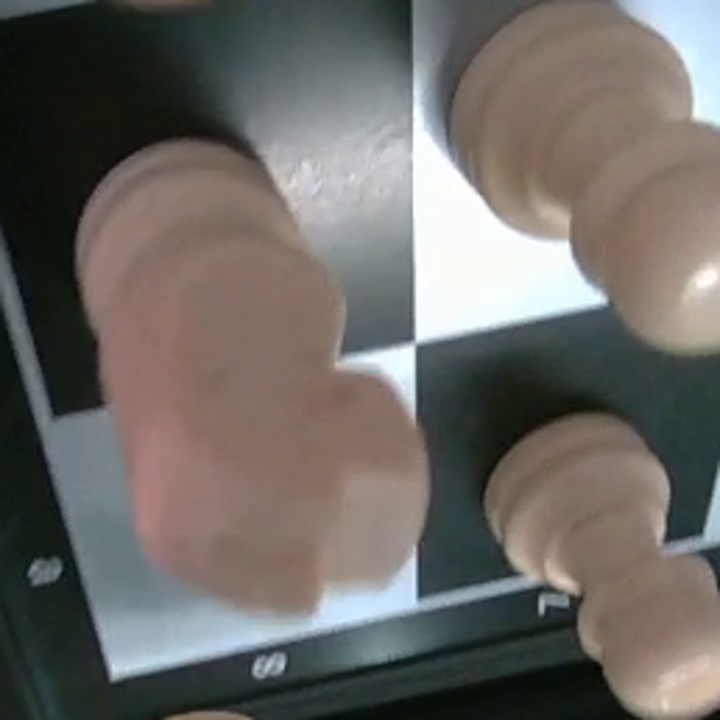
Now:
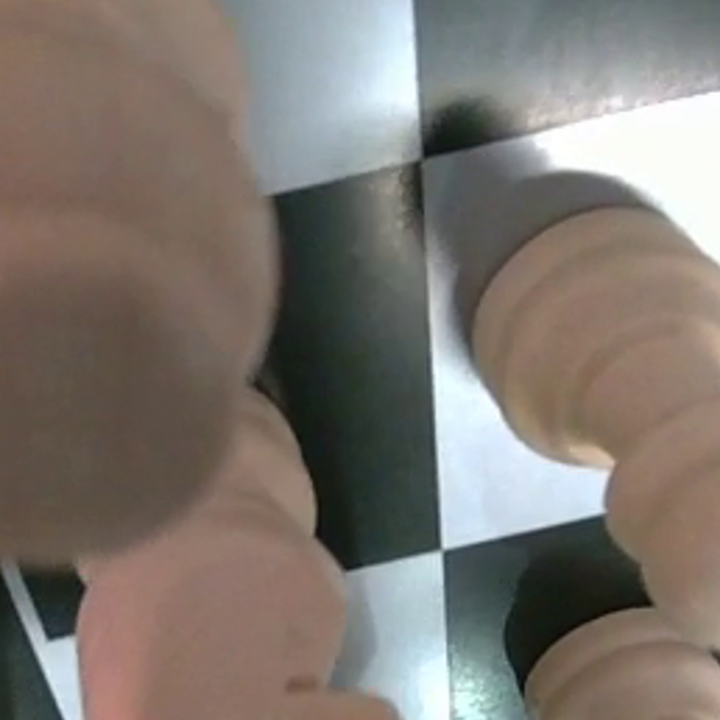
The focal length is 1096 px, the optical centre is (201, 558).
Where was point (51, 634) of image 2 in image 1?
[57, 412]
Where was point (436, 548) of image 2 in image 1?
[410, 340]
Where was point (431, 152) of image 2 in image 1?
out of view
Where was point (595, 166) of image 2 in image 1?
out of view
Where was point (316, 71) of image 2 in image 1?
out of view
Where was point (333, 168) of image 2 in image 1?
out of view
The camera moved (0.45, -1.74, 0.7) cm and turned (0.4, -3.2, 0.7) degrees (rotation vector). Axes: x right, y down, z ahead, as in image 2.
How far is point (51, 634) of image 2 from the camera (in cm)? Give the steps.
In image 1: (57, 412)
Lens distortion: small
With the camera's turn undone = (57, 412) rotated by (-0.4, 3.2, -0.7) degrees = (117, 422)
Disparity in y = 422 − 634 = -212 px
Pixels from centre = 422 − 558 = -136 px
Depth = (focal length × move down − pixels from centre × move ahead) / disparity = (1096 × (-1.74) − (-136) × 0.7) / (-212) = (-1907.04 − (-95.2)) / (-212) = -1811.84 / (-212) = 8.5 cm
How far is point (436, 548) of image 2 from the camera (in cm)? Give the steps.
In image 1: (410, 340)
Lens distortion: small
With the camera's turn undone = (410, 340) rotated by (-0.4, 3.2, -0.7) degrees = (471, 342)
Disparity in y = 342 − 548 = -206 px
Pixels from centre = 342 − 558 = -216 px
Depth = (focal length × move down − pixels from centre × move ahead) / disparity = (1096 × (-1.74) − (-216) × 0.7) / (-206) = (-1907.04 − (-151.2)) / (-206) = -1755.84 / (-206) = 8.5 cm
